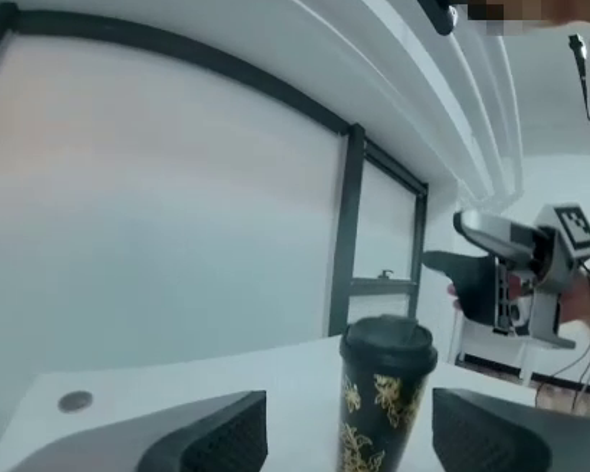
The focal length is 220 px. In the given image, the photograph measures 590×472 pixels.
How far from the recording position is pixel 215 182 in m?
0.836

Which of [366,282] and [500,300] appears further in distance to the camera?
[366,282]

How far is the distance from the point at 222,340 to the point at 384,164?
1.331 m

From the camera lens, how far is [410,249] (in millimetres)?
1591

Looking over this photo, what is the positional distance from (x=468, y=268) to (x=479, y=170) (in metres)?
2.014

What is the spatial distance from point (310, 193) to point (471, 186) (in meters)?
1.831

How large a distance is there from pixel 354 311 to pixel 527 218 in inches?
90.49

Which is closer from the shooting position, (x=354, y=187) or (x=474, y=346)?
(x=354, y=187)

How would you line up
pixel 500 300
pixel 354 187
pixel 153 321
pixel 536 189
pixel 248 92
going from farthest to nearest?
pixel 536 189 > pixel 354 187 > pixel 248 92 > pixel 153 321 > pixel 500 300

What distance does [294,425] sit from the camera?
10.79 inches

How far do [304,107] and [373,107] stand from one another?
1.088 feet

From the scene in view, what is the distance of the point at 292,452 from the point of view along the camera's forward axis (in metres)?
0.215

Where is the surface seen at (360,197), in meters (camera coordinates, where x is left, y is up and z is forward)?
(-0.372, 0.232, 1.243)

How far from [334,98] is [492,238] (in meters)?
1.097

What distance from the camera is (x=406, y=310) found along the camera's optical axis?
154.2cm

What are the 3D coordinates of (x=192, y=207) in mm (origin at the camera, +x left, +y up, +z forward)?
(365, 106, 786)

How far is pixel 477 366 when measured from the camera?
153.0 cm

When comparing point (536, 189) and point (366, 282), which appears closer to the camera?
point (366, 282)

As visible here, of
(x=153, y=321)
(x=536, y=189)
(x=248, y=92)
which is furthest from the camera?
(x=536, y=189)

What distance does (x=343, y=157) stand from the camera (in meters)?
1.197

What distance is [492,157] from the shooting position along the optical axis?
1.265 metres

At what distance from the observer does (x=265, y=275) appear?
3.026 ft

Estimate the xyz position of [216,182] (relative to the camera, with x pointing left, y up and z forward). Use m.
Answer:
(0.294, 0.204, 0.838)
